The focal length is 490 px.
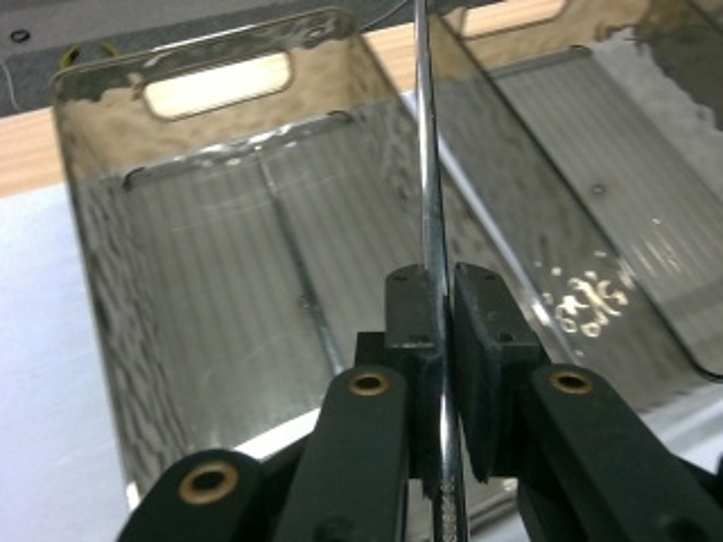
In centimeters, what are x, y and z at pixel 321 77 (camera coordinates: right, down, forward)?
(-2.4, -12.0, 30.6)

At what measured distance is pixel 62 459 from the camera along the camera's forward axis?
0.235 m

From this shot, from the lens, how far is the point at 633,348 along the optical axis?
202 mm

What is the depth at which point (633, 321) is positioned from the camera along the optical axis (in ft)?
0.643

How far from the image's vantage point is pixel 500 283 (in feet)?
0.308

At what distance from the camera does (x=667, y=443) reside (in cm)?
23.1

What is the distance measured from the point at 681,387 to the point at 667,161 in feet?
0.650

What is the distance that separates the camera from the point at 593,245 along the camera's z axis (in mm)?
207

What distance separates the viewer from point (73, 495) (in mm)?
227

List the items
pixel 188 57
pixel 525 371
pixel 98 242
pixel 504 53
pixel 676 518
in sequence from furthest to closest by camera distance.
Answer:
pixel 504 53, pixel 188 57, pixel 98 242, pixel 525 371, pixel 676 518

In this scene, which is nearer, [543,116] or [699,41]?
[699,41]

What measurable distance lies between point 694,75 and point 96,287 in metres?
0.350

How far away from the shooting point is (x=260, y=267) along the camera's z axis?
280mm

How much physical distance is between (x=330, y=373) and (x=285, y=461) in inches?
7.37

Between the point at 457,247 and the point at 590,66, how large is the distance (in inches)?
9.27

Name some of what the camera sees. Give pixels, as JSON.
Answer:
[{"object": "rod", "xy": [430, 204]}]

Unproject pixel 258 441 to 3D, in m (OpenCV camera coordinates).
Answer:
(-0.048, 0.080, 0.235)

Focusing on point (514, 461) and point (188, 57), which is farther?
point (188, 57)
